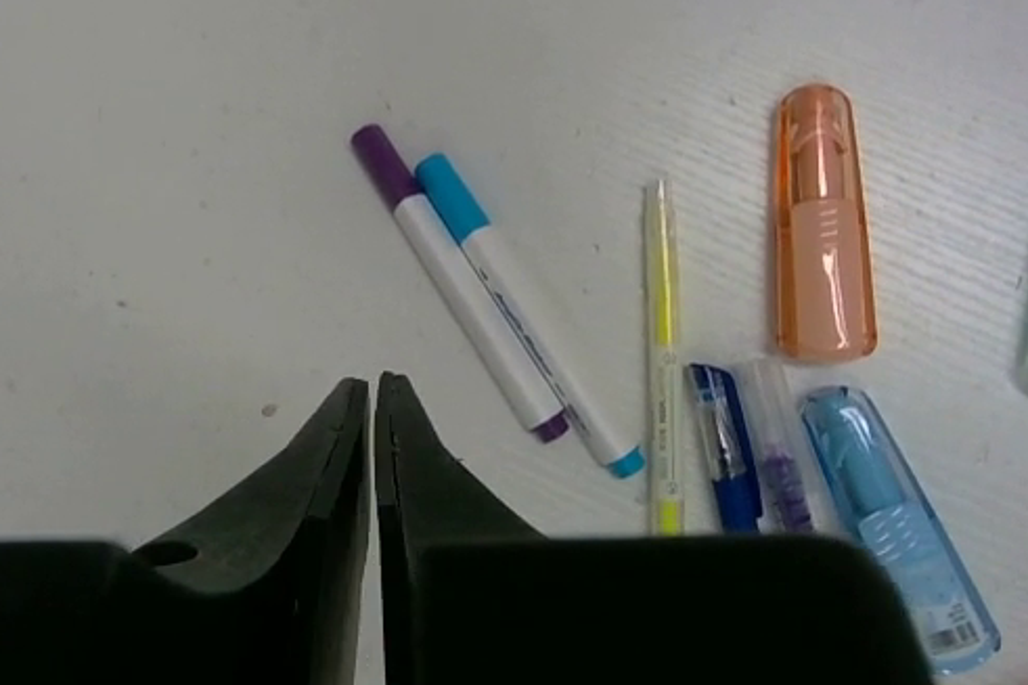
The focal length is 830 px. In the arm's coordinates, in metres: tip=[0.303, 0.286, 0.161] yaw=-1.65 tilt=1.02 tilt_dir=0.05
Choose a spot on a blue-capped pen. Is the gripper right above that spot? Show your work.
Blue-capped pen: pixel (723, 428)
Where the gripper would land: (478, 394)
Gap right in the picture ≈ 0.077 m
Gap up in the picture ≈ -0.012 m
Picture right, in the arm's axes = (cos(yaw), sin(yaw)) = (cos(-1.65), sin(-1.65)) = (-0.079, -0.997)
Picture up, in the arm's axes = (-sin(yaw), cos(yaw)) = (0.997, -0.079)
Move = gap right × picture right + gap up × picture up = 0.077 × (-0.079, -0.997) + (-0.012) × (0.997, -0.079) = (-0.018, -0.076) m
Goal = tip + move = (0.303, 0.286) + (-0.018, -0.076) = (0.285, 0.210) m
Distance to move = √((-0.018)² + (-0.076)²) = 0.078 m
Lined up (within 0.02 m)? 0.078 ≥ 0.02, so no
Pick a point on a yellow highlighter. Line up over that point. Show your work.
Yellow highlighter: pixel (658, 212)
Where the gripper would land: (478, 394)
Gap right in the picture ≈ 0.061 m
Gap up in the picture ≈ 0.057 m
Picture right, in the arm's axes = (cos(yaw), sin(yaw)) = (cos(-1.65), sin(-1.65)) = (-0.079, -0.997)
Picture up, in the arm's axes = (-sin(yaw), cos(yaw)) = (0.997, -0.079)
Move = gap right × picture right + gap up × picture up = 0.061 × (-0.079, -0.997) + 0.057 × (0.997, -0.079) = (0.052, -0.065) m
Goal = tip + move = (0.303, 0.286) + (0.052, -0.065) = (0.355, 0.221) m
Distance to move = √(0.052² + (-0.065)²) = 0.083 m
Lined up to begin with (within 0.02 m)? 0.083 ≥ 0.02, so no
